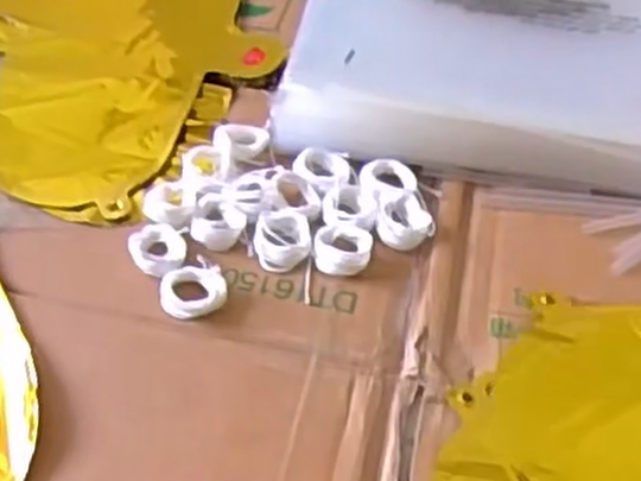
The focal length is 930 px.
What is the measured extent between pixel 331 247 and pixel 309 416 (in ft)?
0.298

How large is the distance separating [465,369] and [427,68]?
17.1cm

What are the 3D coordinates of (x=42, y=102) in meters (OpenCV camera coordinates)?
(-0.159, -0.079, 0.520)

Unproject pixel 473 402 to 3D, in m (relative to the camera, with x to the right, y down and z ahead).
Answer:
(0.062, 0.067, 0.396)

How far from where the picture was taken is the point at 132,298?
0.421m

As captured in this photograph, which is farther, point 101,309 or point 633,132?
point 633,132

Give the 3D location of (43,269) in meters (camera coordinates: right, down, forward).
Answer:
(-0.133, 0.014, 0.437)

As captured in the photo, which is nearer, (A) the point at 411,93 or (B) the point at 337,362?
(B) the point at 337,362

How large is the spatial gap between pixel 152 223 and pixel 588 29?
0.875 ft

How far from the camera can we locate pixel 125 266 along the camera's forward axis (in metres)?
0.435

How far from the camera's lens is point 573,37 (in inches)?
21.01

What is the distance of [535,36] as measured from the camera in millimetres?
534

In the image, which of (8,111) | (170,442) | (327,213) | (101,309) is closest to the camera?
(170,442)

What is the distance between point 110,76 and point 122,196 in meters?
0.101

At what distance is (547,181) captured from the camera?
1.600 ft

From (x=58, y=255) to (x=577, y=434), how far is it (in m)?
0.246

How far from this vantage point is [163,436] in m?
0.373

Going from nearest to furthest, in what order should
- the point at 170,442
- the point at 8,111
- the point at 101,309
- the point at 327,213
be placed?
1. the point at 170,442
2. the point at 101,309
3. the point at 327,213
4. the point at 8,111

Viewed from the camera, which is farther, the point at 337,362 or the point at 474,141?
the point at 474,141

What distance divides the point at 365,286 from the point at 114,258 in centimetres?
11.9

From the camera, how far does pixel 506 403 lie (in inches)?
15.56

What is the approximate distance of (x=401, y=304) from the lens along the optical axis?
1.425 feet

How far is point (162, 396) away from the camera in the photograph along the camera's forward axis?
0.385m
